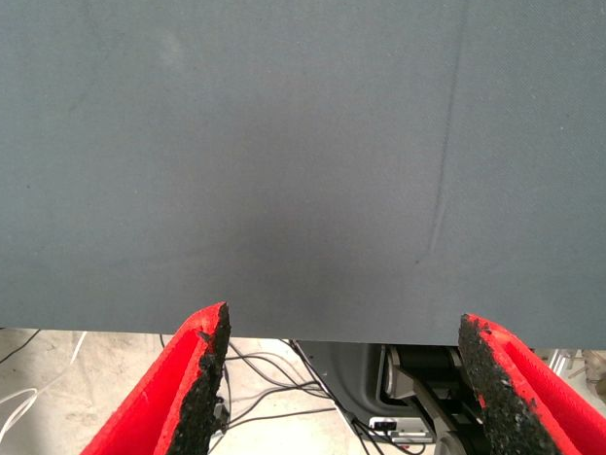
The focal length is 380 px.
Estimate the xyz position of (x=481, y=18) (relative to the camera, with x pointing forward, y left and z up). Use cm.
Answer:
(21.5, -10.2, 11.9)

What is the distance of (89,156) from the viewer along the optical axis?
0.770 ft

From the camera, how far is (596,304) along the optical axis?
0.874ft

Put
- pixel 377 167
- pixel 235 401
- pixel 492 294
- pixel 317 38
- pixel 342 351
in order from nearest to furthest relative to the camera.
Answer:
pixel 317 38, pixel 377 167, pixel 492 294, pixel 342 351, pixel 235 401

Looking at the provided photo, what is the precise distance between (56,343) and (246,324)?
52.23 inches

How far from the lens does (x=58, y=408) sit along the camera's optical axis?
4.435ft

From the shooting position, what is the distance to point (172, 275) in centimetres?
25.7

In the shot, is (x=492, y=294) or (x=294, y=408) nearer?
(x=492, y=294)

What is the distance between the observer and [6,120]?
0.23 meters

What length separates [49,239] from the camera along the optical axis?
0.25 meters

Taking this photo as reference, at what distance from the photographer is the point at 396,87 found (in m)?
0.23

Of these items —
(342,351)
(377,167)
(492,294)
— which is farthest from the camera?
(342,351)

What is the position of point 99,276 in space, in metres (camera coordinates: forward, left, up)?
(0.257, 0.137, -0.033)

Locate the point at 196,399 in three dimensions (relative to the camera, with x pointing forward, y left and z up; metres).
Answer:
(0.071, 0.020, -0.033)

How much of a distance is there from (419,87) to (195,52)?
133mm

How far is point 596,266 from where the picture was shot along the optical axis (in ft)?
0.85

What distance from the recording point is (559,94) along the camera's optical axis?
0.23 meters

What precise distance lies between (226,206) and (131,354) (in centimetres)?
125.7

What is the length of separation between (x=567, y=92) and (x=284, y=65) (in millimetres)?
172

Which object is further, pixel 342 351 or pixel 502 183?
pixel 342 351

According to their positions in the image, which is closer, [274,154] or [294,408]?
[274,154]

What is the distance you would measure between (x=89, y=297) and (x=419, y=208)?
0.758 feet
